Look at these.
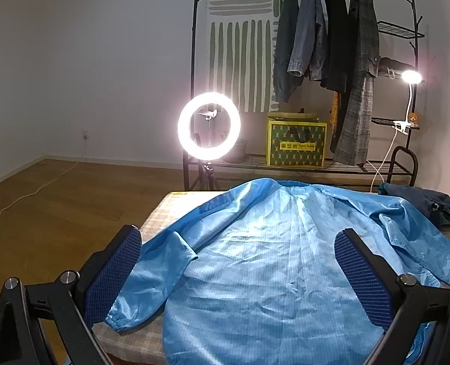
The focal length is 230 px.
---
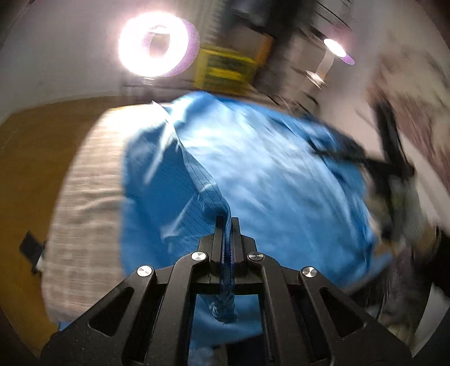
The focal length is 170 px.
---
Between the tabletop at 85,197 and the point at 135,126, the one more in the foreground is the tabletop at 85,197.
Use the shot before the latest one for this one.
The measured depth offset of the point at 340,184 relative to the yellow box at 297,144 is 39.2 cm.
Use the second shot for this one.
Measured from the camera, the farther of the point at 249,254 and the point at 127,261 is the point at 127,261.
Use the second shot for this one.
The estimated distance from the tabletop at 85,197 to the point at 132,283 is 29.9 cm.
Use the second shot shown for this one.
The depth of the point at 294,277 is 7.1 cm.
